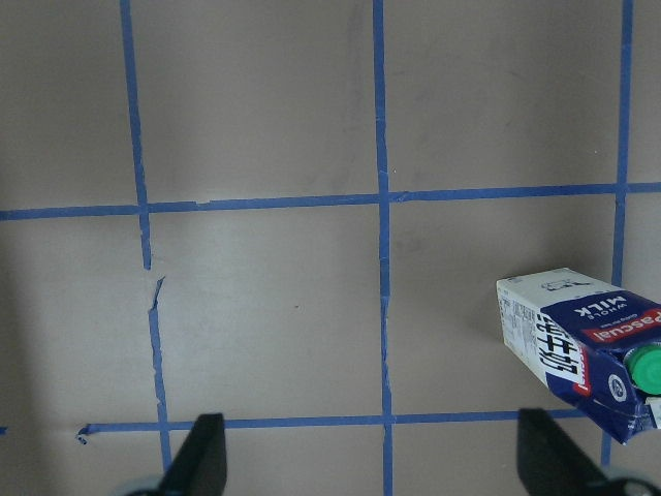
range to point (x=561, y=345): 369mm.
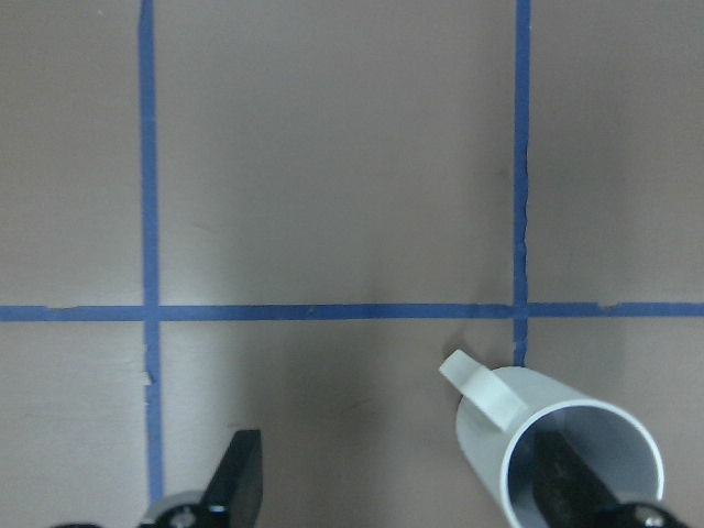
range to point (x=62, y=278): 316mm.
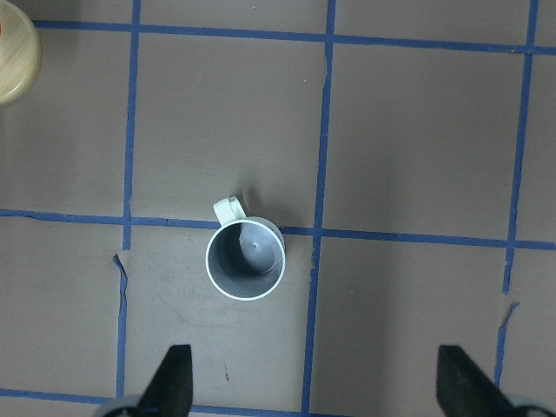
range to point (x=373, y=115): 489mm.
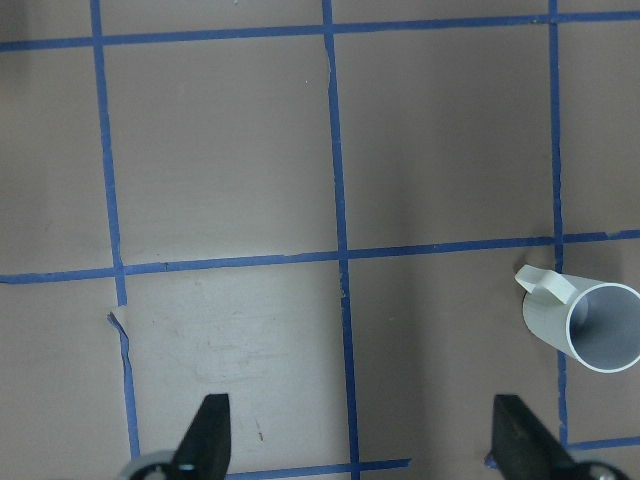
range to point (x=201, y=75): 475mm.
